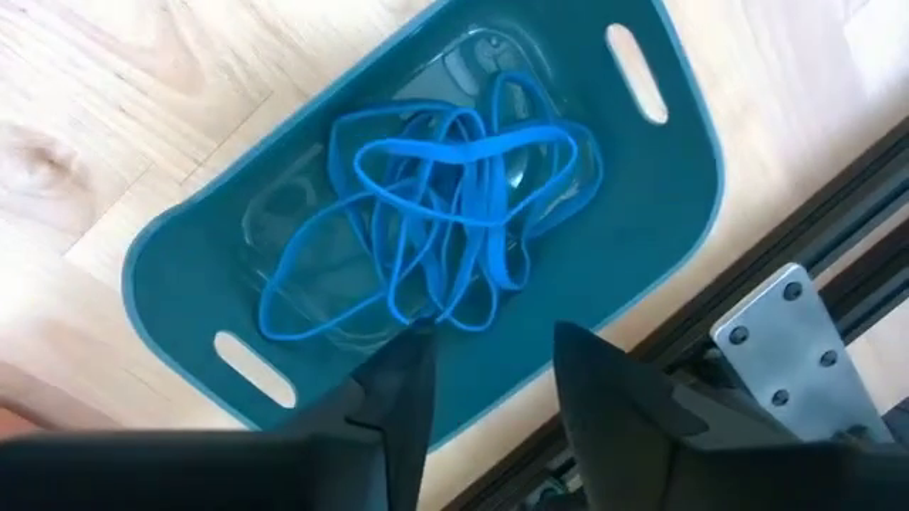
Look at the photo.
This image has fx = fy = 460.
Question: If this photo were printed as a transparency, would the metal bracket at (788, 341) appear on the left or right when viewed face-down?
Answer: left

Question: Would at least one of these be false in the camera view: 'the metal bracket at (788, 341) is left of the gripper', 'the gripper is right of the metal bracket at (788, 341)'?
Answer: yes

